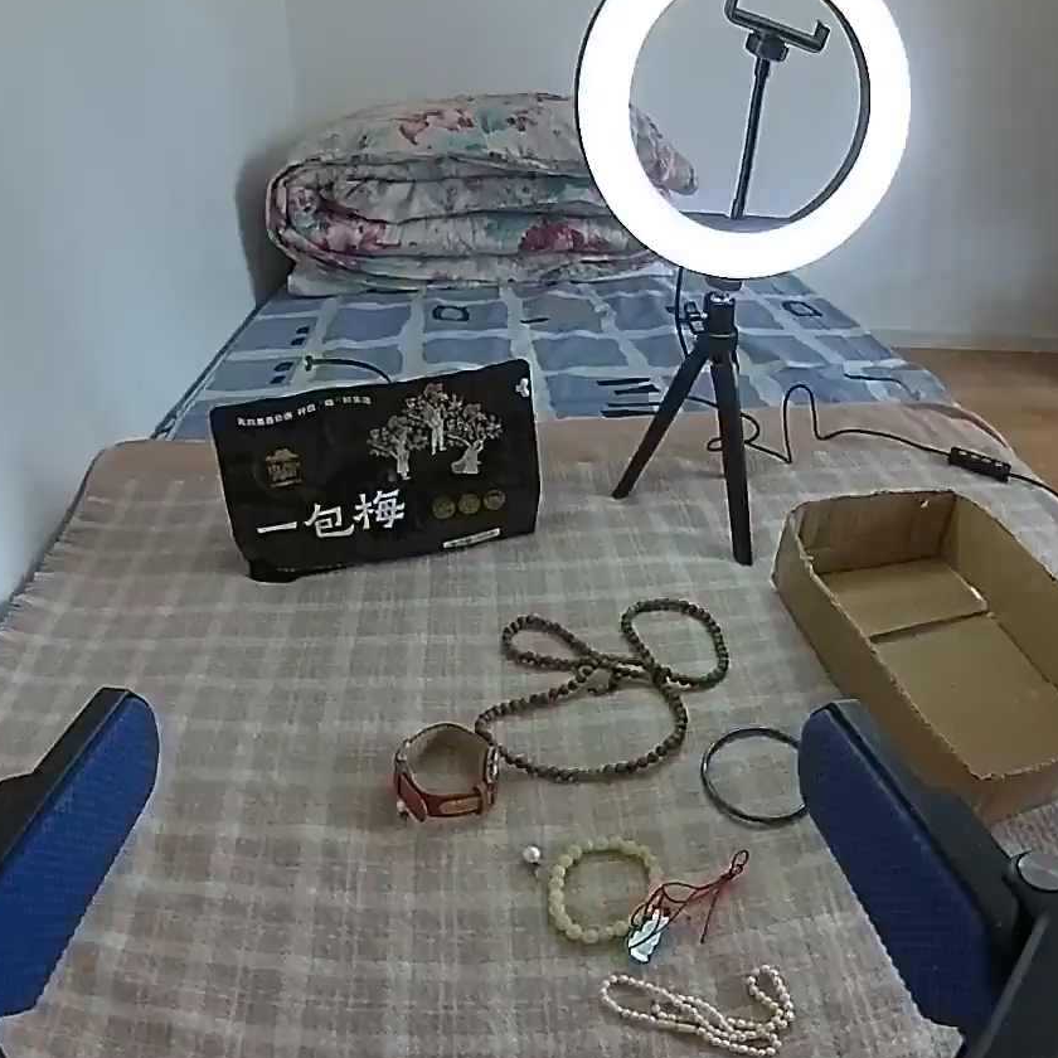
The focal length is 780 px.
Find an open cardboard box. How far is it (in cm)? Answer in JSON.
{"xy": [966, 656], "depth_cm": 44.4}
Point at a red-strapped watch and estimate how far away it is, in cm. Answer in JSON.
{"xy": [450, 772], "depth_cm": 41.4}
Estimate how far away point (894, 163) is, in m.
0.483
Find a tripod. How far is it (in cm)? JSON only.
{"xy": [722, 353], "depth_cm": 57.0}
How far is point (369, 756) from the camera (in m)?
0.429
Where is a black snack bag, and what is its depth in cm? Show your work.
Location: (381, 470)
Edges: (225, 498), (538, 447)
Span in the image = √((538 − 225)² + (498 − 447)²) = 317 px
Real span ≈ 23.8 cm
Distance = focal length × real span ÷ span in the image = 780 × 23.8 ÷ 317 = 58.6 cm
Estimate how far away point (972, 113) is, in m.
1.581
